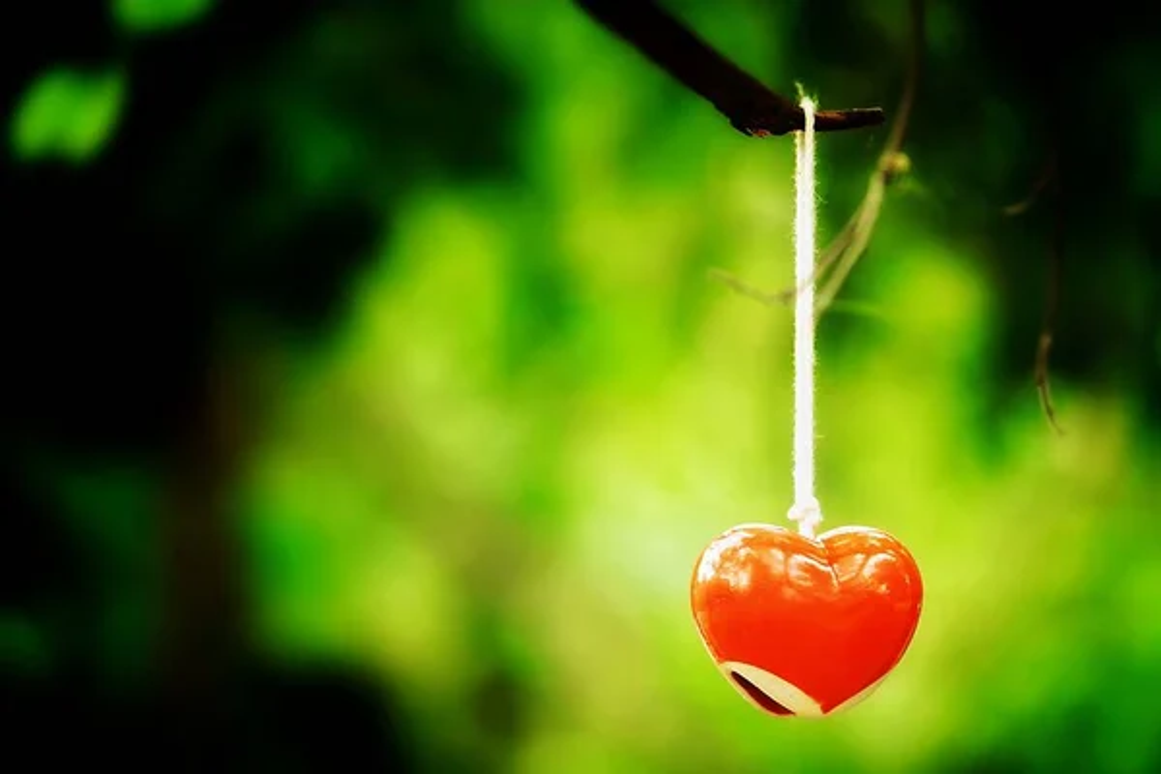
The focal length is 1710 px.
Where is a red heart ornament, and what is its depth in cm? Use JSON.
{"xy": [805, 614], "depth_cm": 32.2}
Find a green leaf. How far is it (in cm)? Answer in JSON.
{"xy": [66, 115], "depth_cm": 55.3}
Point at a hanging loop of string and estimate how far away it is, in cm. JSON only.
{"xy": [803, 326], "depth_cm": 33.3}
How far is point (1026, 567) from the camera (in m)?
0.736
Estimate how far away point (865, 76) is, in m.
0.673
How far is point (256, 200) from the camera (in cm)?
67.7
